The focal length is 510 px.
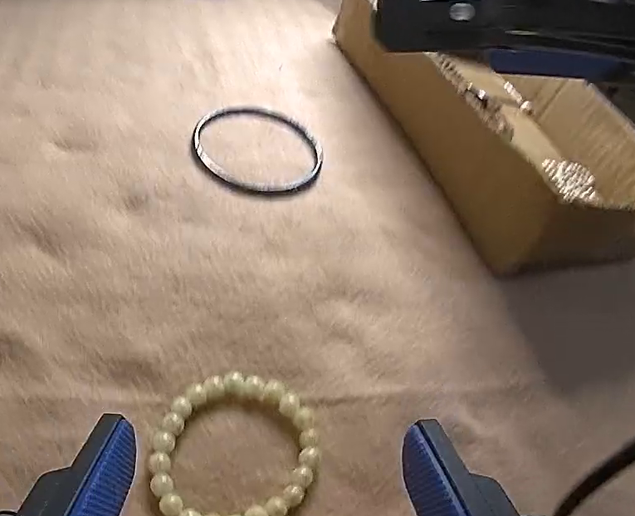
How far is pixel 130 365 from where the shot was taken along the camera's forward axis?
0.176 m

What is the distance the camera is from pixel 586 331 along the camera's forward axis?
0.264 m

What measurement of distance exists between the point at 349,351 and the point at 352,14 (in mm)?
265

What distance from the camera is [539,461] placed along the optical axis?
0.201 m

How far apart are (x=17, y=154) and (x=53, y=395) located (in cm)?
13.5

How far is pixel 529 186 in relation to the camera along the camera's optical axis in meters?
0.232

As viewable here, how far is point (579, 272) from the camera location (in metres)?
0.296

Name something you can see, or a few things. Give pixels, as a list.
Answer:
- bead bracelet [235,457]

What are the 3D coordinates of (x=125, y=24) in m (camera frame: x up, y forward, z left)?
(0.177, 0.334, 0.138)

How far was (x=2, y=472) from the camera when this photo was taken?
5.31 inches

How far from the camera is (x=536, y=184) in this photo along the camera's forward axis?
0.227 metres

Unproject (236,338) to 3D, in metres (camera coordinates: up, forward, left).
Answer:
(-0.031, 0.196, 0.032)

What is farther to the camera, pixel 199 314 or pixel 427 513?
pixel 199 314

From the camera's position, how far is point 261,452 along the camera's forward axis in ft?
0.560

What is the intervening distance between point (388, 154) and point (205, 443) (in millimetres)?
206

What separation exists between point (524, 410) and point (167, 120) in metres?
0.237

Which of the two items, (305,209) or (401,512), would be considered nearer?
(401,512)

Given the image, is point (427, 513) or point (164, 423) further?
point (164, 423)
